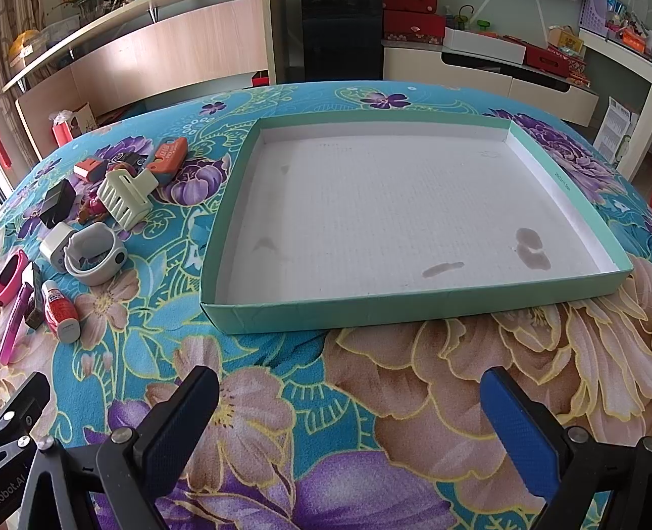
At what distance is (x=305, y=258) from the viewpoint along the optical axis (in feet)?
0.663

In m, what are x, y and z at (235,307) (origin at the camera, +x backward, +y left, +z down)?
(-0.147, 0.045, 0.021)

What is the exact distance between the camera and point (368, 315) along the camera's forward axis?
0.514 feet

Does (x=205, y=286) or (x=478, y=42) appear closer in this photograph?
(x=205, y=286)

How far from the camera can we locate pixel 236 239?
0.215 metres

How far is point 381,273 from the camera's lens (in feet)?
0.625

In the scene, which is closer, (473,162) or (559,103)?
(473,162)

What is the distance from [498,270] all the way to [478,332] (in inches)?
2.08

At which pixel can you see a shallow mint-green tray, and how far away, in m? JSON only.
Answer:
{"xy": [565, 297], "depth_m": 0.156}

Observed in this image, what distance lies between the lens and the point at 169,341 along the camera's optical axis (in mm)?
167

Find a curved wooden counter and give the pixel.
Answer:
[162,41]

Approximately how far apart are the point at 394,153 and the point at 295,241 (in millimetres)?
145

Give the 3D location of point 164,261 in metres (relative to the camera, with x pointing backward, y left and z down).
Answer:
(-0.211, 0.121, -0.003)

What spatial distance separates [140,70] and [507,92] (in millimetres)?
1825

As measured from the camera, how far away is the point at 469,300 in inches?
5.97

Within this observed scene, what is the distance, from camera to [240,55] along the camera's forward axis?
1.180 m

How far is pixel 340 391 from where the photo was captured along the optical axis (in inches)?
5.69

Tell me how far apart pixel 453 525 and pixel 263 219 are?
228 mm
